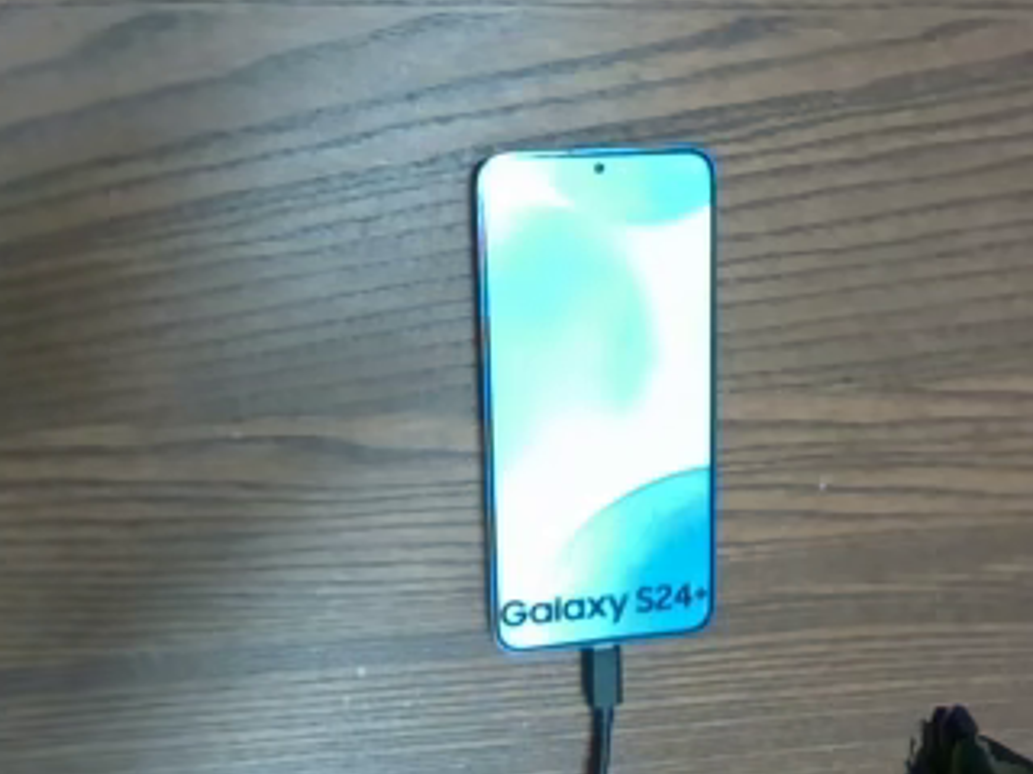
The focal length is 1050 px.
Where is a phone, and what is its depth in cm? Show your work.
Location: (595, 214)
Opposite edges: (593, 149), (593, 643)
Size in pixels = 643 - 149 = 494 px
True size: about 15.7 cm
Distance from the camera = focal length * true size / size in pixels = 1050 * 15.7 / 494 = 33.4 cm
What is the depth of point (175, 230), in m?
0.307
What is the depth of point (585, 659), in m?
0.351
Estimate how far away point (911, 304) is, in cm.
35.3
